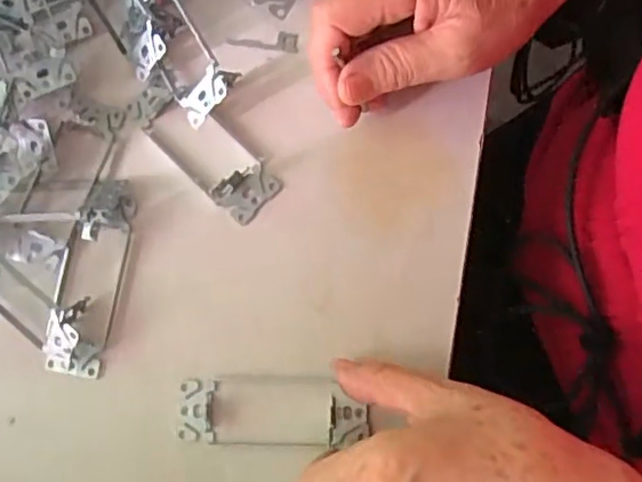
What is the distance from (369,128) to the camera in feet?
1.25

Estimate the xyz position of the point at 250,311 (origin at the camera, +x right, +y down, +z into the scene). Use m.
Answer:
(-0.040, 0.040, 0.371)

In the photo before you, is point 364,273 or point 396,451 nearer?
point 396,451

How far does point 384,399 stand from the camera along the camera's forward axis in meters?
0.32

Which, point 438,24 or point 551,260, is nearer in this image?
point 438,24

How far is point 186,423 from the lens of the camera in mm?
361

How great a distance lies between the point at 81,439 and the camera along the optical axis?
0.36 meters

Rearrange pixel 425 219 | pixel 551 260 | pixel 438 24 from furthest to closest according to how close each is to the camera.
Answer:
pixel 551 260 > pixel 425 219 > pixel 438 24

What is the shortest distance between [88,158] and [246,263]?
4.64 inches

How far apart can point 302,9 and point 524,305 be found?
0.23 metres

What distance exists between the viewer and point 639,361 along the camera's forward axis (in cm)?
36.4

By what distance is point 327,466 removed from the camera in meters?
0.30

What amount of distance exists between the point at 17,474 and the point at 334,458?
0.18 metres

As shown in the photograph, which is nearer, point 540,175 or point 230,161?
point 230,161

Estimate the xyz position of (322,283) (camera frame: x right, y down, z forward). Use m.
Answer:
(0.001, 0.024, 0.371)

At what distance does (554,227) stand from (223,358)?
8.68 inches

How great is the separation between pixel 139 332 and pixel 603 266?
0.889 ft

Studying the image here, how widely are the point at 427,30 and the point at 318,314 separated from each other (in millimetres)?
163

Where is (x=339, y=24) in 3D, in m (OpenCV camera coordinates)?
(0.009, -0.106, 0.319)

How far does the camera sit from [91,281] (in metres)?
0.38

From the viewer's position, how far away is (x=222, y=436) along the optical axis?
358mm

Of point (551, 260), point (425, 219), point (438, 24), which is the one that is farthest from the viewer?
point (551, 260)

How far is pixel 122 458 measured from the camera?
354mm
